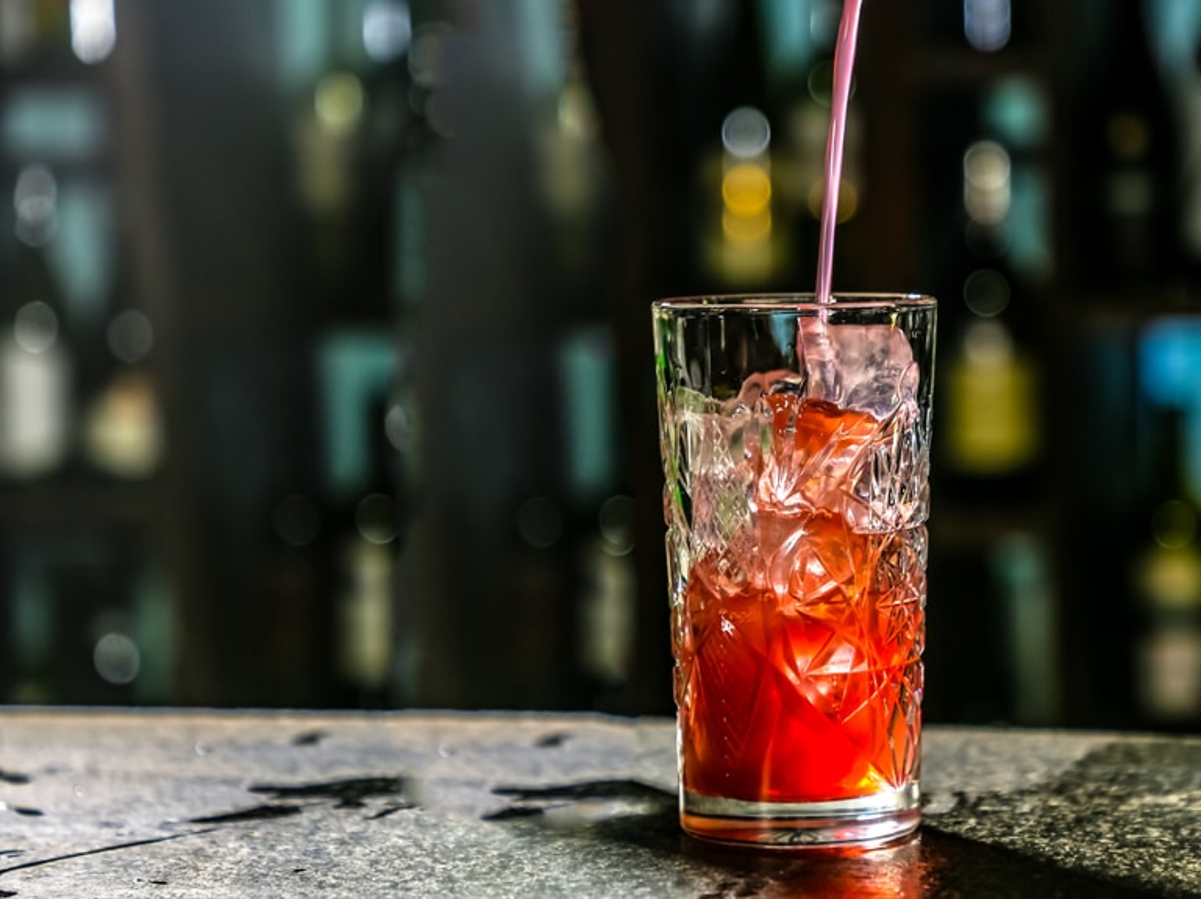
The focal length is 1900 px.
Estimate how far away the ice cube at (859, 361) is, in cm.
82.5
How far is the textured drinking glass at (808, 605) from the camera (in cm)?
83.0
